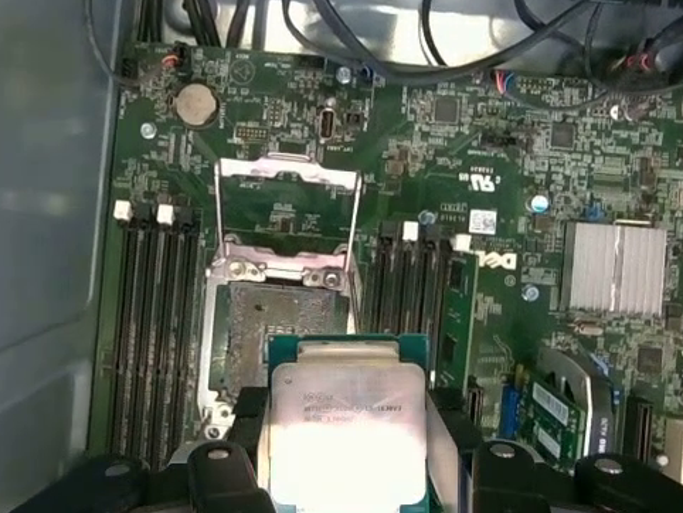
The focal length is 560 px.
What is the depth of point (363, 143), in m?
0.28
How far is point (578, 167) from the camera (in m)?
0.28
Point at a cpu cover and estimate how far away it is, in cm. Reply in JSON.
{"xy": [254, 170], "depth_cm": 23.4}
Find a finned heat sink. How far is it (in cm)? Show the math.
Location: (615, 267)
Edge pixels: (564, 266), (664, 272)
Span in pixels = √((664 − 564)² + (272 − 266)²) = 100 px
True span ≈ 4.6 cm
Distance = focal length × true span ÷ span in pixels = 560 × 4.6 ÷ 100 = 25.8 cm
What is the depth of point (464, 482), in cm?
11.0
